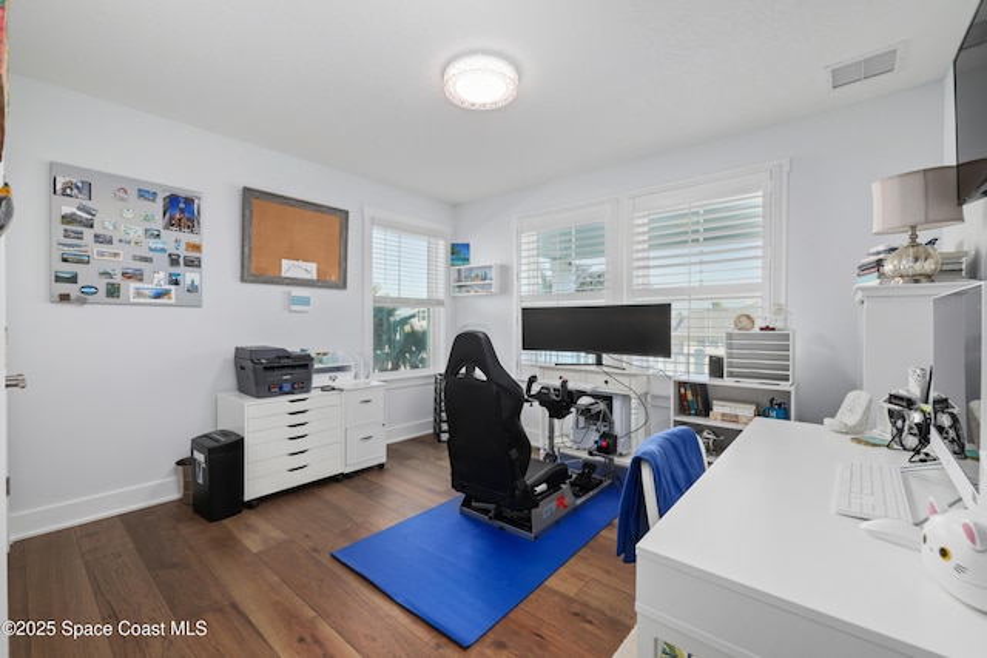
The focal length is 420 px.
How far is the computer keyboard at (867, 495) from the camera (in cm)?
115.7
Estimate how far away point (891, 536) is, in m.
0.925
